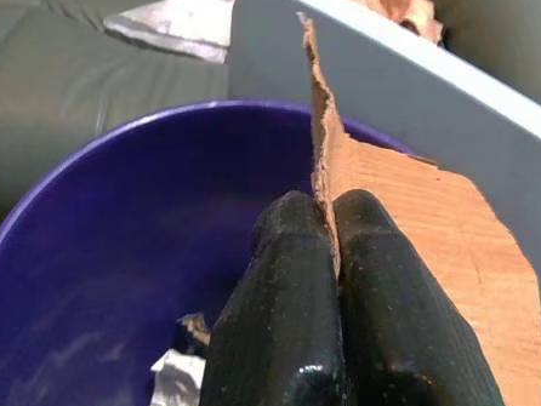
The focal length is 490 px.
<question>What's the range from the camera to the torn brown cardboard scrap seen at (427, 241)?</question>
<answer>It's roughly 0.159 m from the lens.</answer>
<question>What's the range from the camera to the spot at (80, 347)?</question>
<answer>It's roughly 0.326 m from the lens.</answer>
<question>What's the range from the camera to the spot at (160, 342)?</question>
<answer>It's roughly 0.432 m from the lens.</answer>
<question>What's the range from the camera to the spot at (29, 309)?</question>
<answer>It's roughly 0.264 m from the lens.</answer>
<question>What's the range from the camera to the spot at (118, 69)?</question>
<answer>It's roughly 0.539 m from the lens.</answer>
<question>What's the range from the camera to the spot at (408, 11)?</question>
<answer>It's roughly 0.615 m from the lens.</answer>
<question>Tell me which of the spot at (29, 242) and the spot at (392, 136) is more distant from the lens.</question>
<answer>I'd go with the spot at (392, 136).</answer>
